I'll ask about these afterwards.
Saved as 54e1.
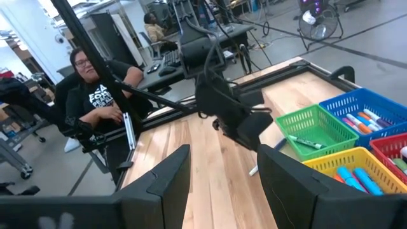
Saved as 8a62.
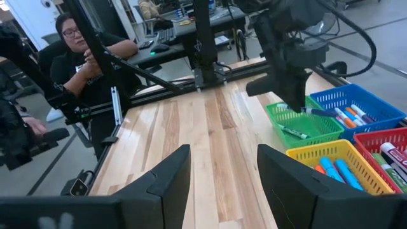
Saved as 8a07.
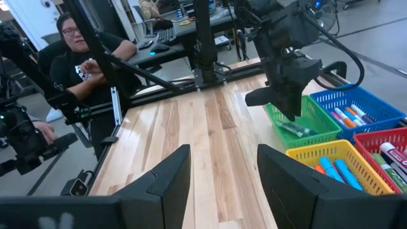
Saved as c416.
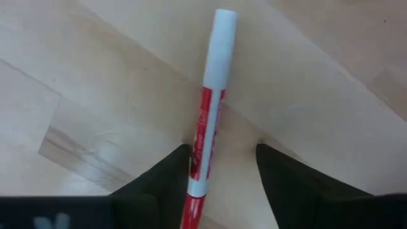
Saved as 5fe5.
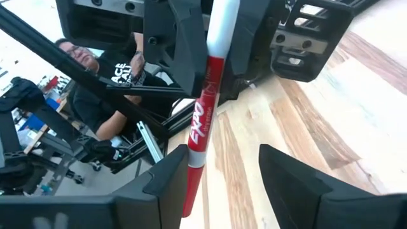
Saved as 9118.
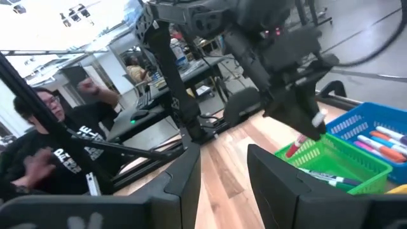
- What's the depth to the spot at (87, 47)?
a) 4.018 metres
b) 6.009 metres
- a
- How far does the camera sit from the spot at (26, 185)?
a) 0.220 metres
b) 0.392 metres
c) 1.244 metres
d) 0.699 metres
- d
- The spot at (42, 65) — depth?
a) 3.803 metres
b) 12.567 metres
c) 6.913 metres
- a
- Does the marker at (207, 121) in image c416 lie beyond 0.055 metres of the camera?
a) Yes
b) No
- a
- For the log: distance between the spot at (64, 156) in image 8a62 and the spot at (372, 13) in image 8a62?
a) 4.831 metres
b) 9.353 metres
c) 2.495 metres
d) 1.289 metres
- a
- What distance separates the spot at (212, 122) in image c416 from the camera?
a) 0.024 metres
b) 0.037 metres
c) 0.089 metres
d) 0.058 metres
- c
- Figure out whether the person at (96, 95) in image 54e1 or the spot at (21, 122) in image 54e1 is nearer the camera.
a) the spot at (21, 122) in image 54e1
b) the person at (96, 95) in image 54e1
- b
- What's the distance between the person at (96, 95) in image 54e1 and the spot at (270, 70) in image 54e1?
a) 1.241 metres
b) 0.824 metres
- b
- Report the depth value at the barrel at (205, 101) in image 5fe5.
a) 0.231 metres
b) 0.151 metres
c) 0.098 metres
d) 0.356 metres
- c
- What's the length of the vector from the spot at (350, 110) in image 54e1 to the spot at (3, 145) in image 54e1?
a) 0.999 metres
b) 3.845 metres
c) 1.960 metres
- b
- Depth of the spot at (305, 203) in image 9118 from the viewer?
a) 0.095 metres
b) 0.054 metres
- b
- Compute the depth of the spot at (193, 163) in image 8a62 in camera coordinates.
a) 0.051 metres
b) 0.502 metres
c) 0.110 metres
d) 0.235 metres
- b
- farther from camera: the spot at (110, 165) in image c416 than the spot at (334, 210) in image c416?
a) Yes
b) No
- a
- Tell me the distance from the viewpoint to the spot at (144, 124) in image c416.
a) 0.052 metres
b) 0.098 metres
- b
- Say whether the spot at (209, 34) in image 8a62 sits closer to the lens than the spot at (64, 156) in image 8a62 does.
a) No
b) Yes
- b
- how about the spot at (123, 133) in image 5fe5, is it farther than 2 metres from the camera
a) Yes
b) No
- b
